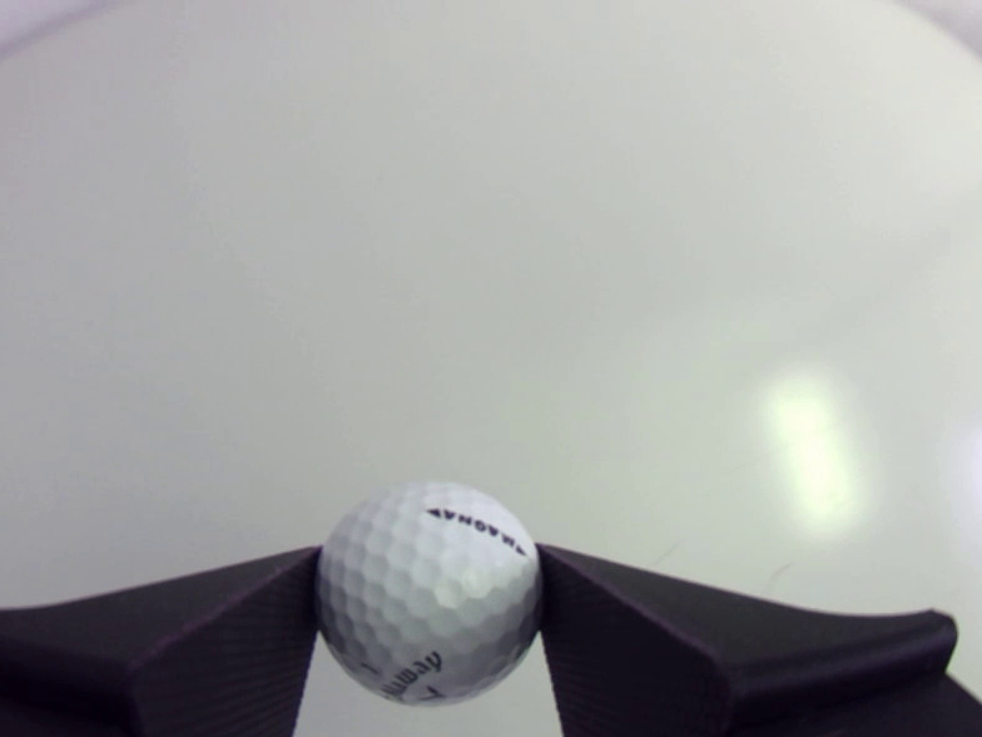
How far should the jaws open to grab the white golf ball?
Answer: The real width of the white golf ball is roughly 5 centimetres.
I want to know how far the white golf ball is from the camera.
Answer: Seen from the camera, the white golf ball lies at a depth of 11 centimetres.
